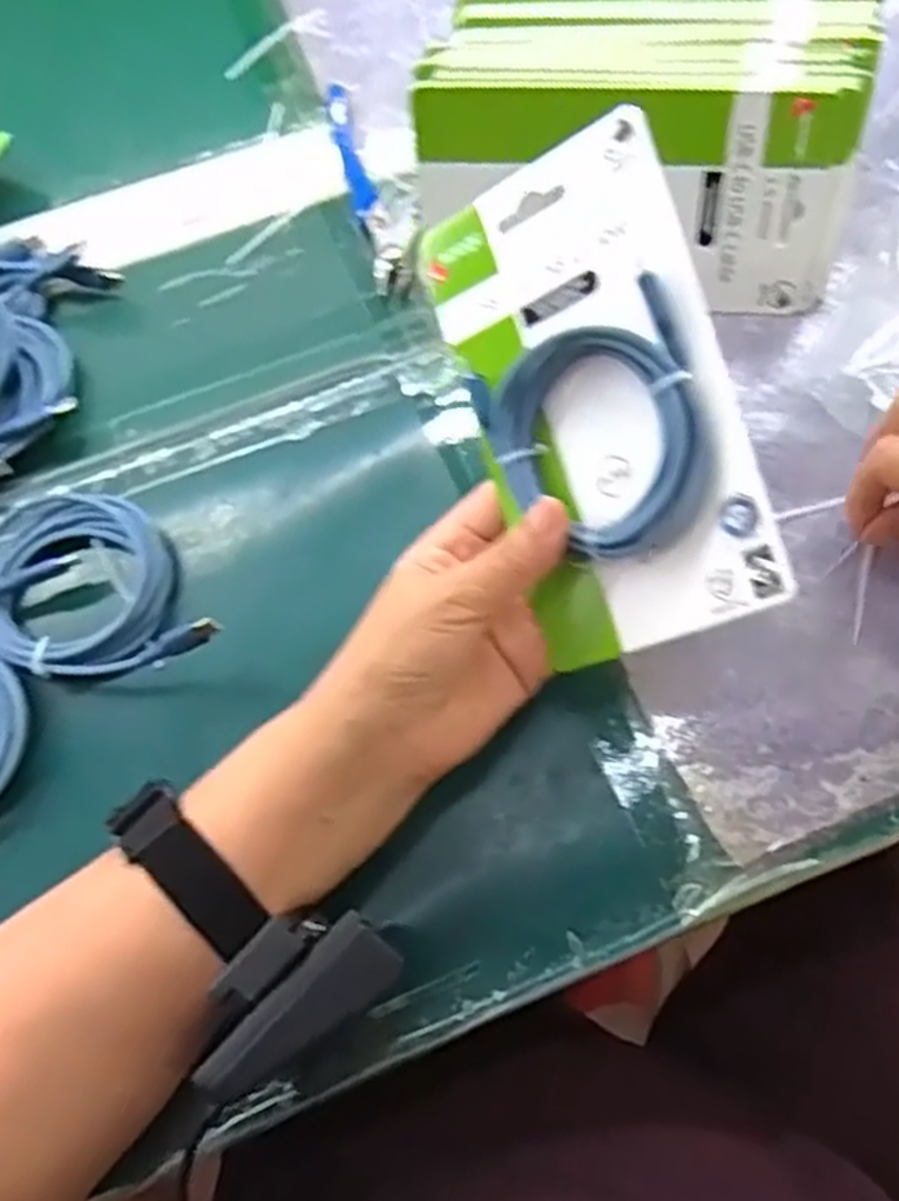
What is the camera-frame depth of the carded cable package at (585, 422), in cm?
33.7
